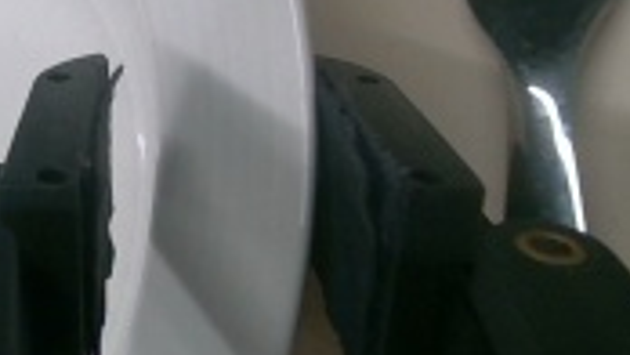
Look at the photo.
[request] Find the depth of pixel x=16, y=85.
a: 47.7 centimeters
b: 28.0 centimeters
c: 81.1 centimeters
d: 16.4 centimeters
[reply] d
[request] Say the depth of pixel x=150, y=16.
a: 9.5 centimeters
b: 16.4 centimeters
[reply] a
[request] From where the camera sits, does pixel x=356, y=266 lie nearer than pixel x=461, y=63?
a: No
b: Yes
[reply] b
